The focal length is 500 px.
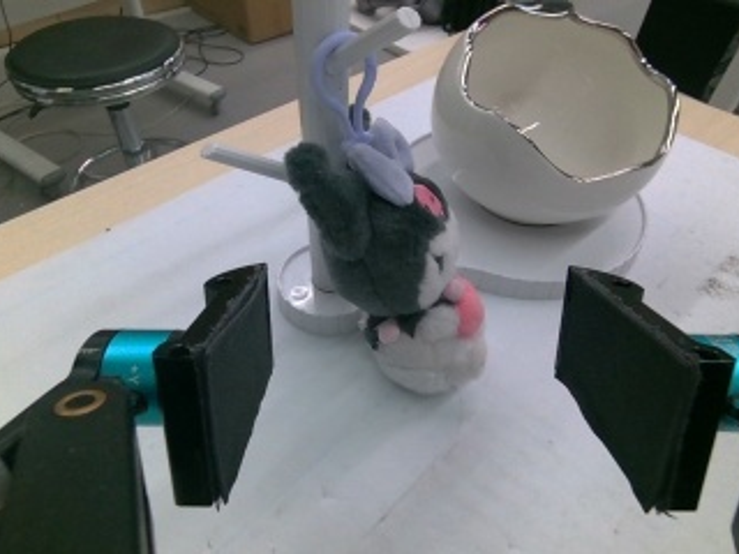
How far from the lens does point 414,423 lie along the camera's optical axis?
23.0 centimetres

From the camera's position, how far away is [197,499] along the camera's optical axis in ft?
0.25

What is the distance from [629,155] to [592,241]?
0.05 metres

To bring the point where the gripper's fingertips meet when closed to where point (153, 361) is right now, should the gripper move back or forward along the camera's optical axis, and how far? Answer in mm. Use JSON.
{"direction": "back", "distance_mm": 41}

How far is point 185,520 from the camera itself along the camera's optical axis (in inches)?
7.81

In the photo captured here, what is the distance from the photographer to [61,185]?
1.33m

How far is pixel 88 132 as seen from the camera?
4.997ft

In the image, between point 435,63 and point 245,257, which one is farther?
point 435,63

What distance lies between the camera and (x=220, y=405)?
0.08 metres

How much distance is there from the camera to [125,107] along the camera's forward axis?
103.3 centimetres

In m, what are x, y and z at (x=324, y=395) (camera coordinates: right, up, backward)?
(-0.022, -0.057, -0.239)

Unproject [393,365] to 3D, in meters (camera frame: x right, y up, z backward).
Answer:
(0.011, -0.040, -0.224)

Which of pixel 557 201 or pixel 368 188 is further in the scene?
pixel 557 201

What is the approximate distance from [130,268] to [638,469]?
28.0cm

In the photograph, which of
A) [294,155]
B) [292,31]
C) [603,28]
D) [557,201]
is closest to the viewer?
[294,155]

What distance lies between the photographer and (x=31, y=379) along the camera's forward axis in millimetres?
239

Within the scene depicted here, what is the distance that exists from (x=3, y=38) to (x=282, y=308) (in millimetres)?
2242

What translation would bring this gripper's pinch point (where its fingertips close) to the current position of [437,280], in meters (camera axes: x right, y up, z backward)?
(0.018, 0.006, -0.086)

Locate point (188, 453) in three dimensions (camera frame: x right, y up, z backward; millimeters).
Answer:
(-27, -26, -74)

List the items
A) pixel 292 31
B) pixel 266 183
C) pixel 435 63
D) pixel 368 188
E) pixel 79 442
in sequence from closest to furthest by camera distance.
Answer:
1. pixel 79 442
2. pixel 368 188
3. pixel 266 183
4. pixel 435 63
5. pixel 292 31

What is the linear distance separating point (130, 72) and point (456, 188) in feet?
2.59

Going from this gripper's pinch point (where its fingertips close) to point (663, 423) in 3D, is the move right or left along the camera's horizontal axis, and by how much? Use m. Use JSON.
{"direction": "right", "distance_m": 0.035}

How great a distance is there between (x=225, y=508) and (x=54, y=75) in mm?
921

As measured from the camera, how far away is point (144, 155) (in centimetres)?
119.0

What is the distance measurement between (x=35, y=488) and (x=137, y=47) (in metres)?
1.06

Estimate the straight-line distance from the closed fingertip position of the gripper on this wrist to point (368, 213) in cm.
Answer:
7.5

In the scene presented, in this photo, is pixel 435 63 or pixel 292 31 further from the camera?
pixel 292 31
